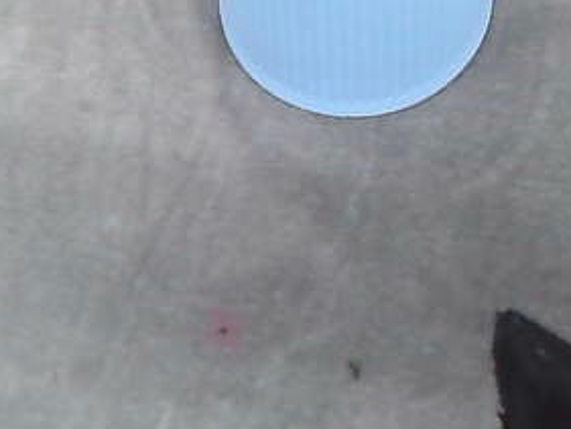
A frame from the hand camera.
### Range to point (358, 202)? Answer in centimeters. Answer in JSON.
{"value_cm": 26.7}

### Work out how far point (143, 293) is from the camera's viewpoint. Answer in centimeters. Answer in JSON.
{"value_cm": 26.4}

### How far into the scene is point (11, 362), counting from the camera? Answer in centimeters. Answer in JSON.
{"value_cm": 26.1}

### depth of point (169, 271)
Answer in centimeters. Answer in JSON.
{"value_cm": 26.5}

